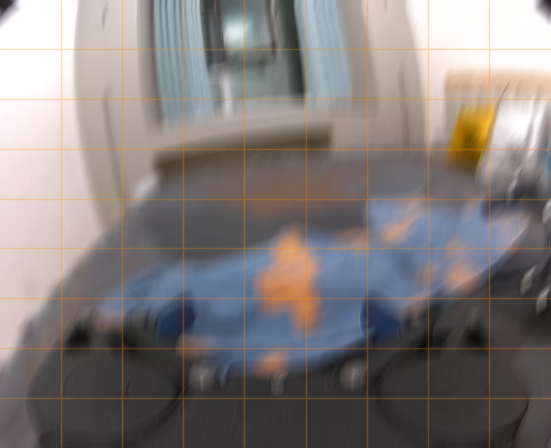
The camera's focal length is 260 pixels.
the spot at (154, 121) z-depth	1.8 m.
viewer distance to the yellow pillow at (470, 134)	0.8 m.
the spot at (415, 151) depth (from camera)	1.3 m.
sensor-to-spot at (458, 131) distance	0.9 m.
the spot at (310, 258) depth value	0.3 m.
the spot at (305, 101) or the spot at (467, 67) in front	The spot at (467, 67).
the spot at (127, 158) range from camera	1.6 m.
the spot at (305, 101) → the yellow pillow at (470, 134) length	1.8 m.
